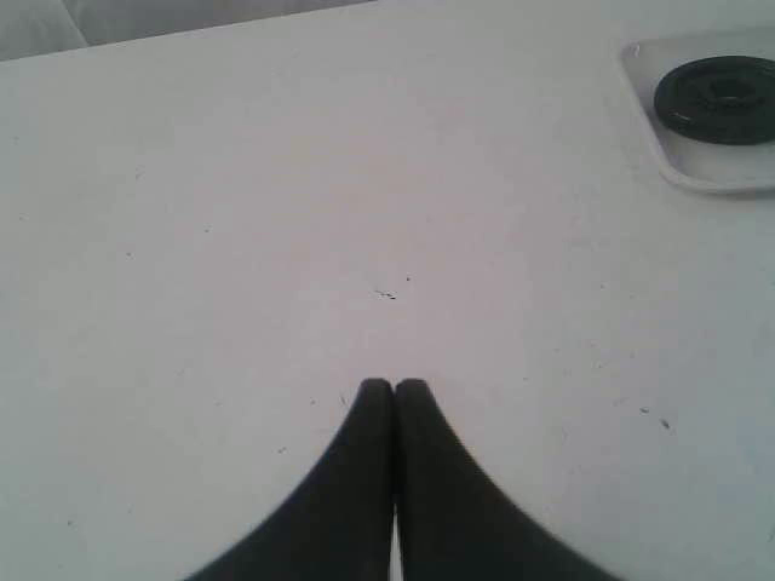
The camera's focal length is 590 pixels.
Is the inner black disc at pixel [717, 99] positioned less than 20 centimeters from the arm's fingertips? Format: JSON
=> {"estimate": false}
